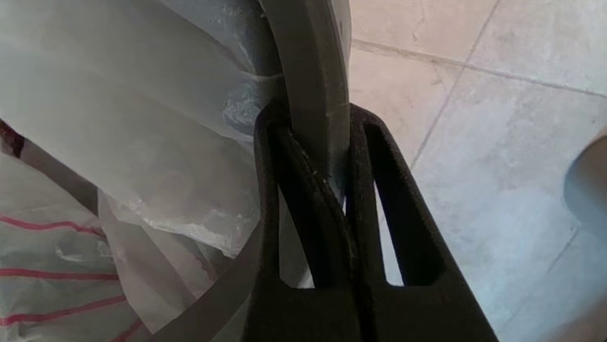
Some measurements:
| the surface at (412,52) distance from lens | 44.9 centimetres. |
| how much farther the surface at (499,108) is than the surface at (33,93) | 33.8 centimetres. |
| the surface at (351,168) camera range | 11.3 centimetres. |
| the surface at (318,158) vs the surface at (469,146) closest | The surface at (318,158). |
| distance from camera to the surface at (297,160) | 11.0 centimetres. |
